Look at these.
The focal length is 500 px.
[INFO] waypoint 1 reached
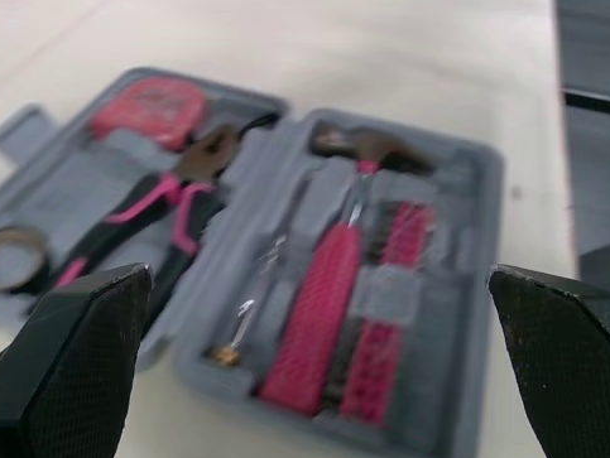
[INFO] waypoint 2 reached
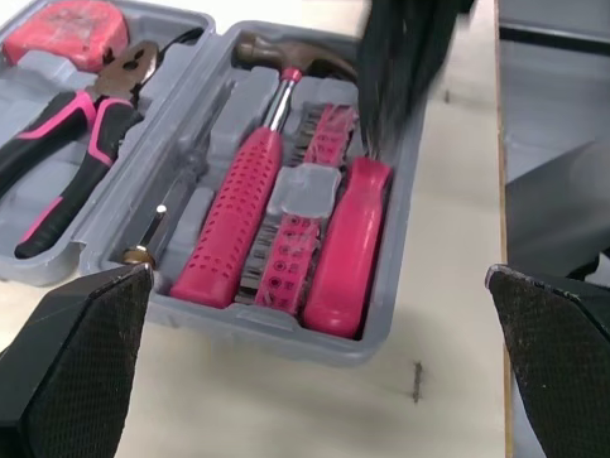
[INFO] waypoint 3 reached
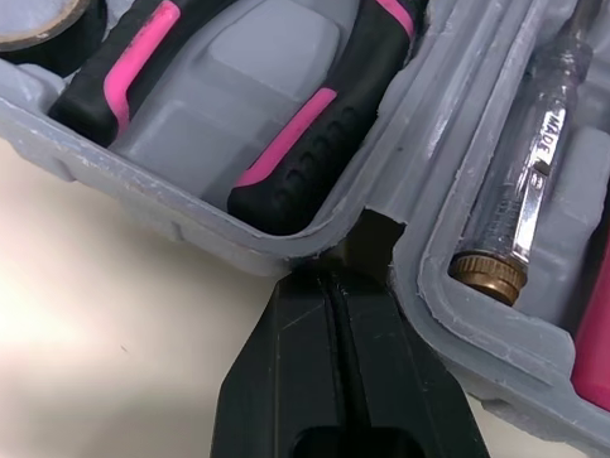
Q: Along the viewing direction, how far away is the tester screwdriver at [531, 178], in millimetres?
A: 99mm from the camera.
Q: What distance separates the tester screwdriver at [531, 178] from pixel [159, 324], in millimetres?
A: Looks like 76mm.
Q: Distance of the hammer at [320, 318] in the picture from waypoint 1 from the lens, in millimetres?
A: I'd say 211mm.
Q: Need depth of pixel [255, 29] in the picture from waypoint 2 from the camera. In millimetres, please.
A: Close to 296mm.
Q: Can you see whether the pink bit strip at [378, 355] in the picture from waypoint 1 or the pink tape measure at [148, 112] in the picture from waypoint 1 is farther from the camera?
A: The farther one is the pink tape measure.
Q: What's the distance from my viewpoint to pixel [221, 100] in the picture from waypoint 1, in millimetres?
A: Its depth is about 320mm.
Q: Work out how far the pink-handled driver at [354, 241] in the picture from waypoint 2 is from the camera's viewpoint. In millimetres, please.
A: I'd say 204mm.
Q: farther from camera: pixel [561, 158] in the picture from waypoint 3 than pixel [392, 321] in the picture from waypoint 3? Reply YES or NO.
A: YES.
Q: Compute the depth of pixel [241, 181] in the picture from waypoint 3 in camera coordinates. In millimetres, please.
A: I'd say 88mm.
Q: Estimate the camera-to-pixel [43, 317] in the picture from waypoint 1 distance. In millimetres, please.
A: About 68mm from the camera.
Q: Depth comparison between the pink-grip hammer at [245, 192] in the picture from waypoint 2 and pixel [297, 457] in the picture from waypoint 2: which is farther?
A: The pink-grip hammer at [245, 192] in the picture from waypoint 2 sits farther back.
